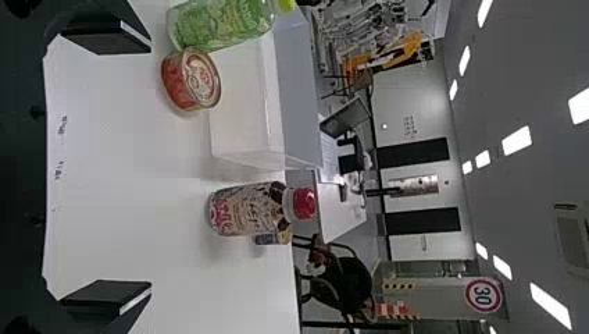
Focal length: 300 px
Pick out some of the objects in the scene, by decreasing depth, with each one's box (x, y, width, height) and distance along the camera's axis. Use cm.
round speed limit sign: [465, 278, 38, 35], 398.6 cm
black office chair: [292, 234, 84, 99], 167.0 cm
black office chair: [336, 134, 29, 41], 163.1 cm
black computer monitor: [320, 97, 51, 42], 136.2 cm
clear plastic box: [208, 10, 114, 161], 39.0 cm
bottle with red cap: [208, 181, 107, 56], 35.7 cm
green plastic bottle: [167, 0, 130, 51], 35.6 cm

